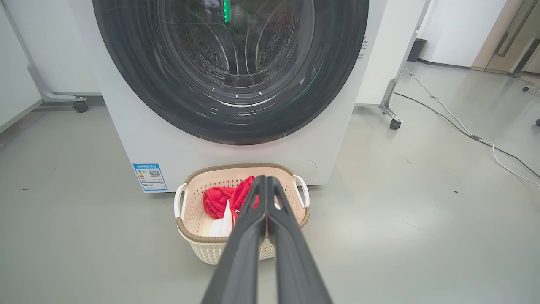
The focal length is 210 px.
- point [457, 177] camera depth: 84.1 centimeters
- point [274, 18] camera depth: 40.2 centimeters
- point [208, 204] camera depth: 55.4 centimeters
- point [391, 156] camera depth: 92.6 centimeters
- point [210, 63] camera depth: 43.8 centimeters
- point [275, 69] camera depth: 46.0 centimeters
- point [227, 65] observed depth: 44.6 centimeters
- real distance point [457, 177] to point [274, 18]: 96.1 centimeters
